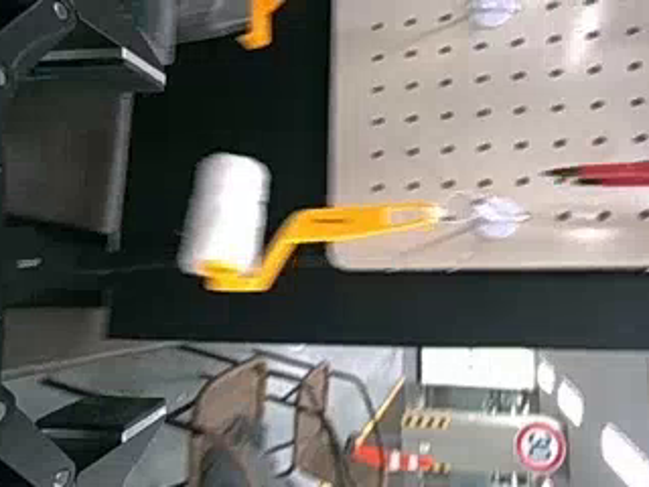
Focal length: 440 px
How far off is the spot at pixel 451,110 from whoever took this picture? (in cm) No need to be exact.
Roughly 36 cm.
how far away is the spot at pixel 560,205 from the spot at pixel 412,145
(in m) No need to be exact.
About 0.13 m.
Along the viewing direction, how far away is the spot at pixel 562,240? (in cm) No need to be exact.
It's roughly 32 cm from the lens.
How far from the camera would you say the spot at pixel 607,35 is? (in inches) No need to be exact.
Roughly 13 in.
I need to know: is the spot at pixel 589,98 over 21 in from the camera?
No.
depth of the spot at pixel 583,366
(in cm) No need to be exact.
It's about 406 cm away.
